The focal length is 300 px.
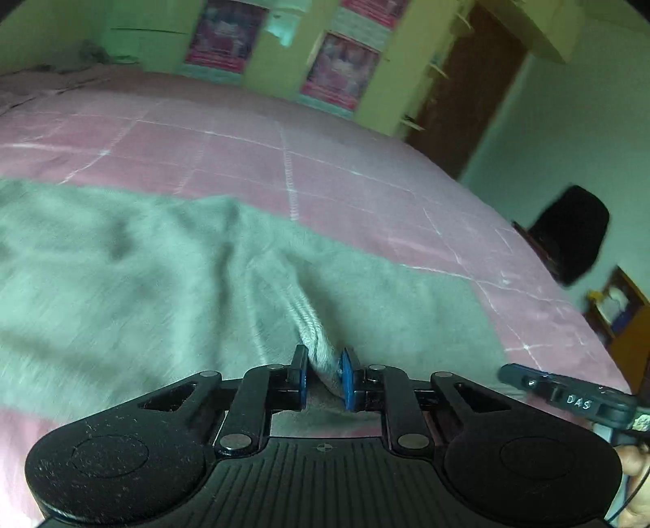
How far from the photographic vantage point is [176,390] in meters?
0.083

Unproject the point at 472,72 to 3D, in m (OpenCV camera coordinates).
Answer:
(1.471, -2.073, 2.206)

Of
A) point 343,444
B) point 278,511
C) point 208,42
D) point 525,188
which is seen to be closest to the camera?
point 278,511

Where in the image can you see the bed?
(366, 195)

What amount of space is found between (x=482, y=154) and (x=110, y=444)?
12.034 feet

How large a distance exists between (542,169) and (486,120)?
2.839ft

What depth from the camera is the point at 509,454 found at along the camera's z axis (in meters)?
0.050

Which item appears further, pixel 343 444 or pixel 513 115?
pixel 513 115

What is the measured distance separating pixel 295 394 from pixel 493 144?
3583mm

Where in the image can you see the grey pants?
[142,276]

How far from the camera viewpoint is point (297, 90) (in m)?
1.749

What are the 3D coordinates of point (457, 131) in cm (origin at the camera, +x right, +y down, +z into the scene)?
(140.3, -157.4, 267.7)

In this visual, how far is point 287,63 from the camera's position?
160.1cm

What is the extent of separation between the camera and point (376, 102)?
1925 millimetres

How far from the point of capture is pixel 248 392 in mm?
86

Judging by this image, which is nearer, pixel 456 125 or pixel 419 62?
pixel 419 62

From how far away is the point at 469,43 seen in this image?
77.45 inches

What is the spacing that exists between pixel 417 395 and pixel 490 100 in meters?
3.534

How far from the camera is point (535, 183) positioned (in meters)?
2.266
